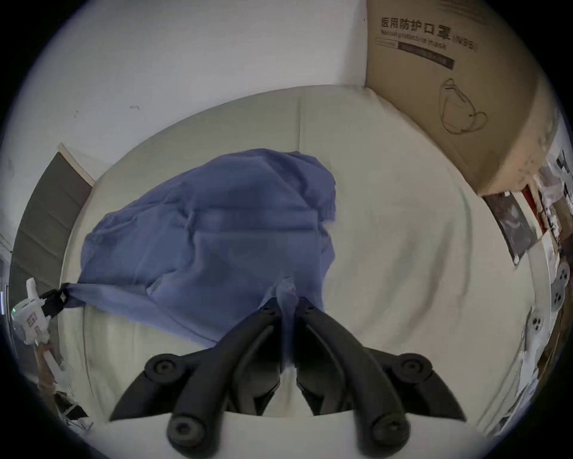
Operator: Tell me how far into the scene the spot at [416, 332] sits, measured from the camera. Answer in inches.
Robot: 4.9in
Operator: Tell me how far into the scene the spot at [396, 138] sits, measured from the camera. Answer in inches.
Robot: 10.6in
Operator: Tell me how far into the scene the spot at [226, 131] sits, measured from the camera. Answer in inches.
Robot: 13.7in
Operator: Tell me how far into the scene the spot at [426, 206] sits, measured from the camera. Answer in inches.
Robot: 7.5in
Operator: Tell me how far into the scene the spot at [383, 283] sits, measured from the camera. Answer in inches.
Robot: 6.1in
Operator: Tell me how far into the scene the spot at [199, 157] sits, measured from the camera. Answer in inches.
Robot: 12.3in
